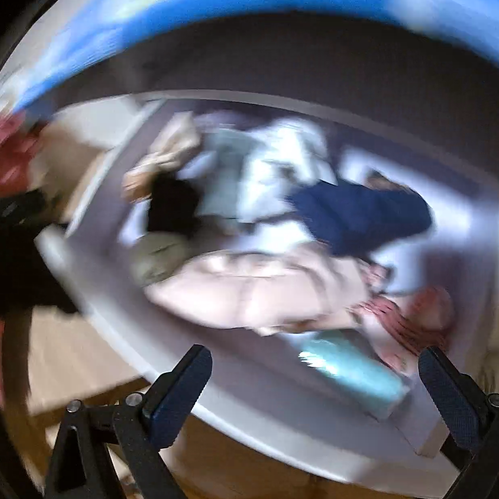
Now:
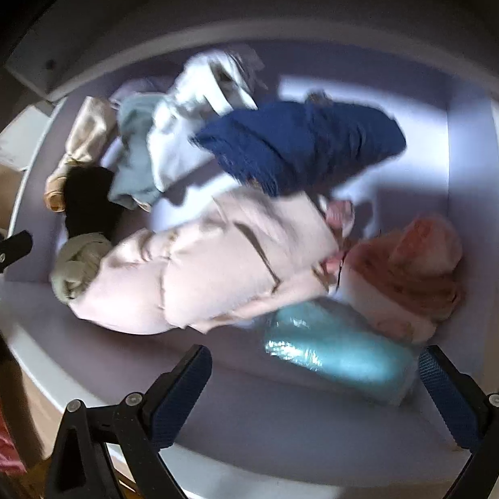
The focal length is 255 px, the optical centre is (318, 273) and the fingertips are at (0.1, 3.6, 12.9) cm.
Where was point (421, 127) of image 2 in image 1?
[450, 211]
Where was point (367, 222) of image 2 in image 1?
[390, 281]
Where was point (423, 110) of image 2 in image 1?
[454, 195]
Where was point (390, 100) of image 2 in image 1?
[431, 183]
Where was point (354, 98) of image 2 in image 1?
[403, 181]
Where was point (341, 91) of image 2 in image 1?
[395, 170]
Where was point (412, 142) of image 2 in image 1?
[439, 221]
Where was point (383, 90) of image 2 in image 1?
[426, 175]
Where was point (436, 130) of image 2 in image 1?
[461, 215]
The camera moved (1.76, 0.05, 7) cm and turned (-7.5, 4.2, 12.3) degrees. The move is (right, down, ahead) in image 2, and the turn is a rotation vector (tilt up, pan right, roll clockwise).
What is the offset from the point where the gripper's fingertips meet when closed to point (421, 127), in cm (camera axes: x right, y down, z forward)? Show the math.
Same point in image 1: (450, 211)
Lens distortion: too large to triangulate
Estimated depth ≈ 21.1 cm
Right of the camera ≈ 10.5 cm
Down from the camera ≈ -14.9 cm
Offset = (right, down, depth) - fingertips = (10.5, -14.9, 21.1) - (0.1, 3.6, 12.9) = (10.4, -18.5, 8.2) cm
Between the fingers? no
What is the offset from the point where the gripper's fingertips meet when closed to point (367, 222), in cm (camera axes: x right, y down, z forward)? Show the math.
Same point in image 1: (390, 281)
Lens distortion: too large to triangulate
Estimated depth ≈ 21.1 cm
Right of the camera ≈ 4.2 cm
Down from the camera ≈ -4.4 cm
Offset = (right, down, depth) - fingertips = (4.2, -4.4, 21.1) - (0.1, 3.6, 12.9) = (4.1, -8.0, 8.2) cm
Between the fingers? no
